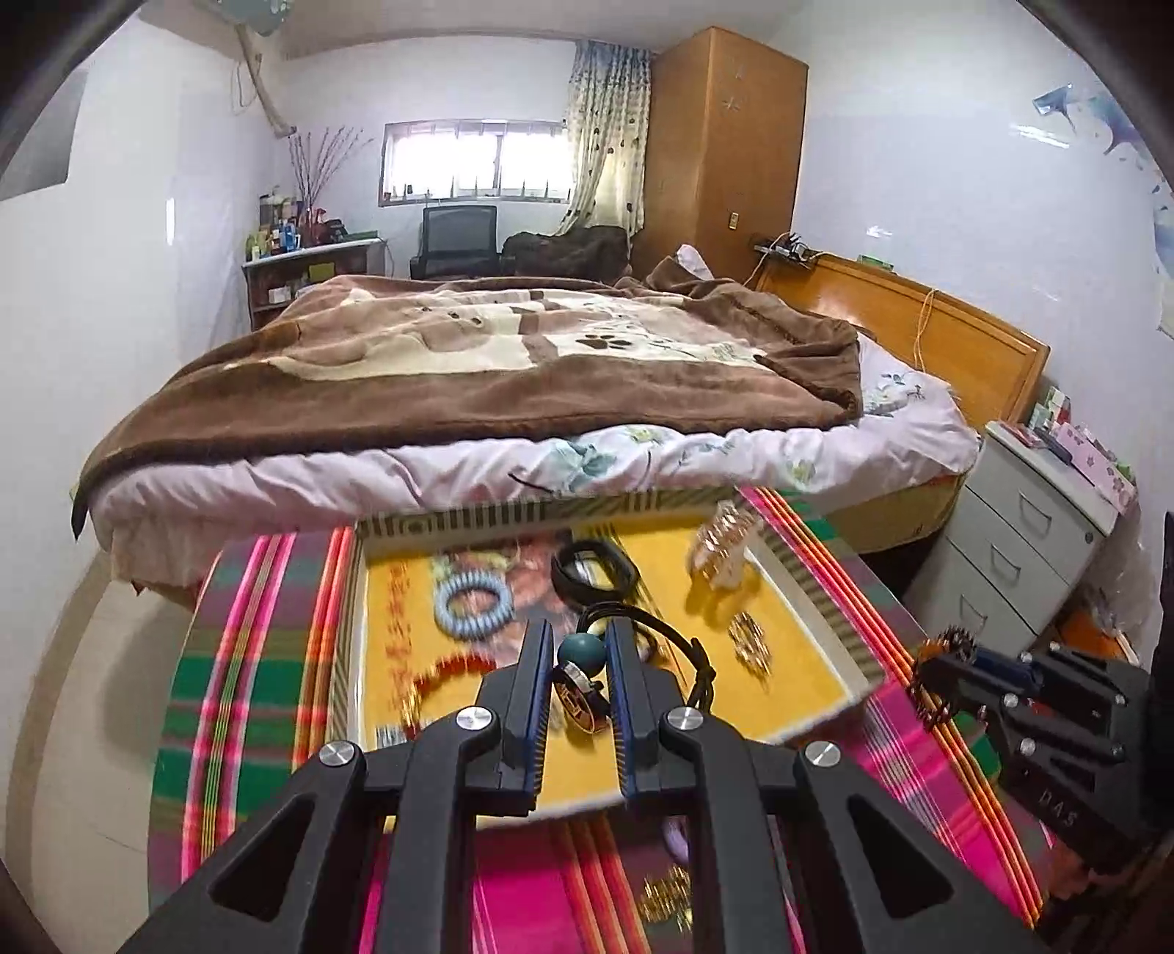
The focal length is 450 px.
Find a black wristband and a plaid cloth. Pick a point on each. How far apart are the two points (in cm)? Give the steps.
Black wristband: pixel (572, 588), depth ≈ 30.8 cm
Plaid cloth: pixel (250, 690), depth ≈ 21.7 cm
Offset in the image plane ≈ 21.7 cm
Depth offset = 30.8 - 21.7 = 9.1 cm
Distance = sqrt(offset in the image plane^2 + depth offset^2) = sqrt(21.7^2 + 9.1^2) = 23.5 cm
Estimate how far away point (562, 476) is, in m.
0.57
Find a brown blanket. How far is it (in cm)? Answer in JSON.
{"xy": [368, 362], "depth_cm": 74.9}
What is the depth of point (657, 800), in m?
0.07
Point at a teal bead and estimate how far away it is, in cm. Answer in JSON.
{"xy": [585, 650], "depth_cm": 11.3}
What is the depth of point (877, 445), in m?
0.76
